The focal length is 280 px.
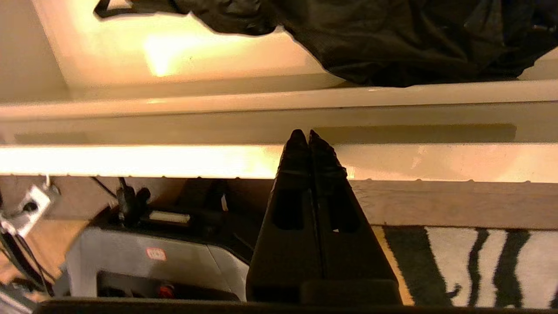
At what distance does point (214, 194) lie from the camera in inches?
21.67

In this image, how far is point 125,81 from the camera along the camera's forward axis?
24.8cm

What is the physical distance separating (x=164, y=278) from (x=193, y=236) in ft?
0.34

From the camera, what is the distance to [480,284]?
0.61 metres

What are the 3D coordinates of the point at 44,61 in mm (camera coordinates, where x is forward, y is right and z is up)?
(245, -209, 85)

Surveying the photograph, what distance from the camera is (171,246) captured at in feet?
1.38

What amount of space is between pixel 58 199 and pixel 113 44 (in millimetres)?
714

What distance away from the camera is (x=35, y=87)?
0.24m

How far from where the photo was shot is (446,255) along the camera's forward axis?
23.63 inches

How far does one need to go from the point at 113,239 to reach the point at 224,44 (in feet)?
1.27

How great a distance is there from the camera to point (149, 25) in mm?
221

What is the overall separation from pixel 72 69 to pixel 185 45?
0.12 m

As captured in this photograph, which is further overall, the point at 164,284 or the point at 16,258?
the point at 16,258

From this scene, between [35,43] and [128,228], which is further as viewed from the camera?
[128,228]

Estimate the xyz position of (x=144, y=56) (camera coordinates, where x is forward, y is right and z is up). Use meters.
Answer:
(0.233, -0.114, 0.085)

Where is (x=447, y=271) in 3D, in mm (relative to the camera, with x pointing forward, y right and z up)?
(614, 370, -251)

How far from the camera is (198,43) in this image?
0.713 ft

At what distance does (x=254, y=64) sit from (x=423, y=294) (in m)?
0.68

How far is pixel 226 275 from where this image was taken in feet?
1.38

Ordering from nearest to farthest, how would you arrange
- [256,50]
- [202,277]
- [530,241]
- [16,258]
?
[256,50], [202,277], [530,241], [16,258]

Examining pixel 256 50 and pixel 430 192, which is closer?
pixel 256 50

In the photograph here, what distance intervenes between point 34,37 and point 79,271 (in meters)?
0.42

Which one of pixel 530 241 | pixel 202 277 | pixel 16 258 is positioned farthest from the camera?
pixel 16 258
